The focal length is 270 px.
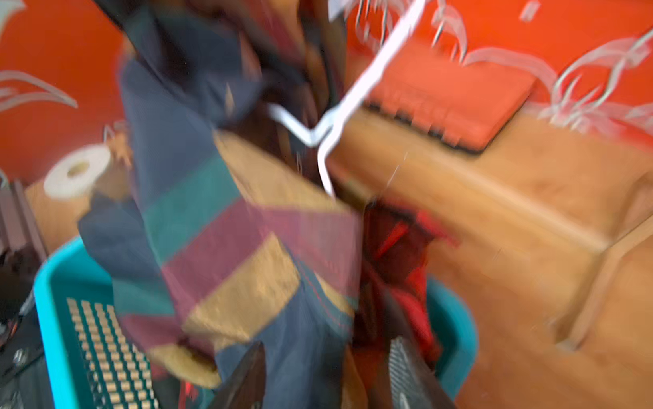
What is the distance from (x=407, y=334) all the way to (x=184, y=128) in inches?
7.28

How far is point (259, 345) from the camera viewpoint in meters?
0.09

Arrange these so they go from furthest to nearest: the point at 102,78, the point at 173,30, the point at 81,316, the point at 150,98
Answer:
the point at 102,78, the point at 81,316, the point at 173,30, the point at 150,98

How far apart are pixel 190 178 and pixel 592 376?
396mm

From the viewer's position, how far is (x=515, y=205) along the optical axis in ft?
1.21

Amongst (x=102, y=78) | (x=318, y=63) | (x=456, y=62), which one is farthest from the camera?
(x=102, y=78)

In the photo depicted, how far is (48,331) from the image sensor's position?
23.9 cm

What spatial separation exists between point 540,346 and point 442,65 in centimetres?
43.4

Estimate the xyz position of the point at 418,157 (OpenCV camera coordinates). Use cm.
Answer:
(15.4, -7.4, 44.5)

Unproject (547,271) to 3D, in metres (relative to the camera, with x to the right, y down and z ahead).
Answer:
(0.264, 0.075, 0.318)

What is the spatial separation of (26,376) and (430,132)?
619mm

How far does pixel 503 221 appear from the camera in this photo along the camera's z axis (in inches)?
14.23

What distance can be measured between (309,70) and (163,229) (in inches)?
11.71

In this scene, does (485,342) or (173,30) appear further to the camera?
(485,342)

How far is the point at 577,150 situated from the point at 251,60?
494mm

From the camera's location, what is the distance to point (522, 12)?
1.409 ft

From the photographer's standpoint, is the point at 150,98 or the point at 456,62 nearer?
the point at 150,98

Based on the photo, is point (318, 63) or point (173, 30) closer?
point (173, 30)

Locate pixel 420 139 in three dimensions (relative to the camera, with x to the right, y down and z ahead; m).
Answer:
(0.163, -0.105, 0.463)

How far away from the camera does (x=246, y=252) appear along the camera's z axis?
0.16 meters

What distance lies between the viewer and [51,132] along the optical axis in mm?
560

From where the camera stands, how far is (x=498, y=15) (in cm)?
45.4

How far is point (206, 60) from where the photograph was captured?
23.3 cm
